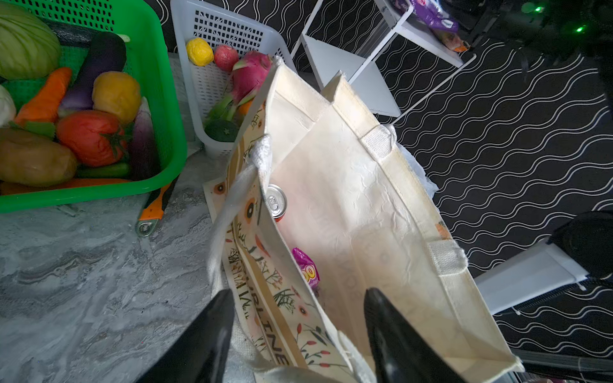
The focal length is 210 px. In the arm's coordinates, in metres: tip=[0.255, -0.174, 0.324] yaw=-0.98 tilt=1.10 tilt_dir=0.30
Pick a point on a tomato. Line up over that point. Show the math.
Tomato: at (90, 131)
Spot straight below the gripper: (197, 317)
Error right in the picture ≈ -0.190 m
Error up in the picture ≈ 0.198 m
Picture right, in the arm's axes = (cos(yaw), sin(yaw)) = (cos(-0.98), sin(-0.98)) = (0.557, -0.830)
Picture up, in the arm's axes = (-sin(yaw), cos(yaw)) = (0.830, 0.557)
Move = error right * picture right + error up * picture up = -0.190 * (0.557, -0.830) + 0.198 * (0.830, 0.557) = (0.059, 0.268) m
Goal = tip + move = (0.255, -0.174) + (0.059, 0.268) = (0.314, 0.094) m
Length of the move = sqrt(0.059^2 + 0.268^2) = 0.274 m
Lined up to begin with (within 0.02 m)? 0.274 >= 0.02, so no
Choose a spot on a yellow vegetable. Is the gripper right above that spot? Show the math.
Yellow vegetable: at (116, 94)
Spot straight below the gripper: (197, 317)
Error right in the picture ≈ -0.189 m
Error up in the picture ≈ 0.274 m
Picture right, in the arm's axes = (cos(yaw), sin(yaw)) = (cos(-0.98), sin(-0.98)) = (0.557, -0.830)
Picture up, in the arm's axes = (-sin(yaw), cos(yaw)) = (0.830, 0.557)
Move = error right * picture right + error up * picture up = -0.189 * (0.557, -0.830) + 0.274 * (0.830, 0.557) = (0.122, 0.309) m
Goal = tip + move = (0.255, -0.174) + (0.122, 0.309) = (0.377, 0.135) m
Length of the move = sqrt(0.122^2 + 0.309^2) = 0.332 m
Lined up (within 0.02 m)? 0.332 >= 0.02, so no
